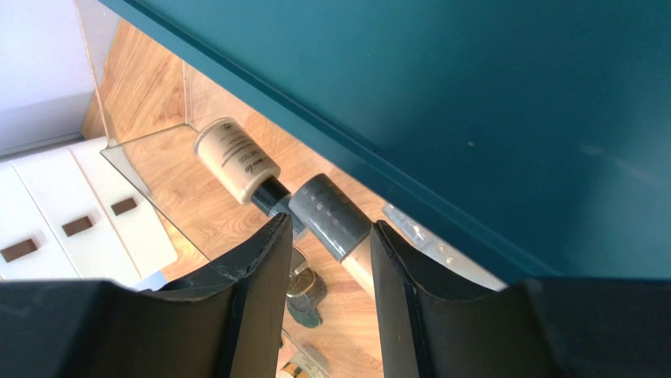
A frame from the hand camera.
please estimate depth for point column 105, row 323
0.038 m
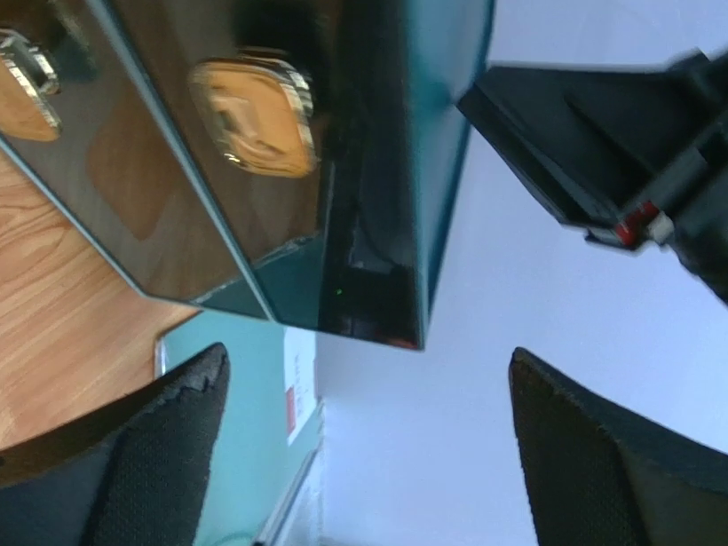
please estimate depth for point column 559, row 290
0.612 m
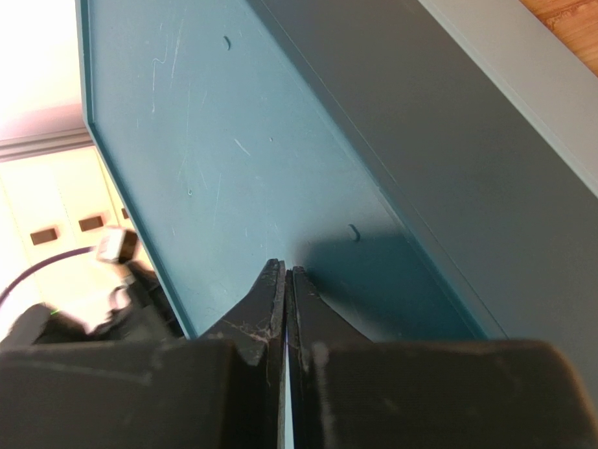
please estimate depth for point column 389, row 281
0.113 m
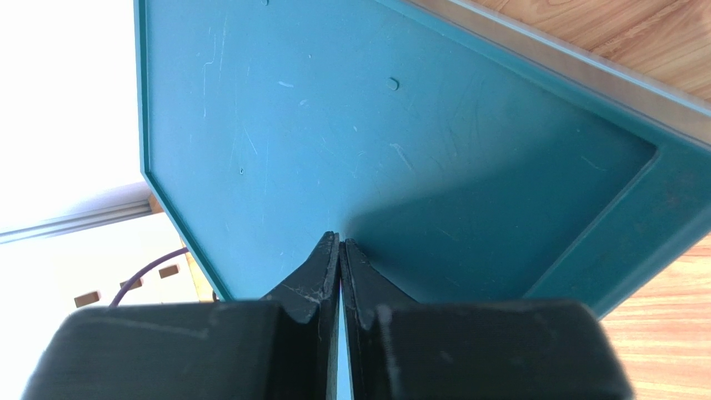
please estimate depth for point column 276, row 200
0.191 m
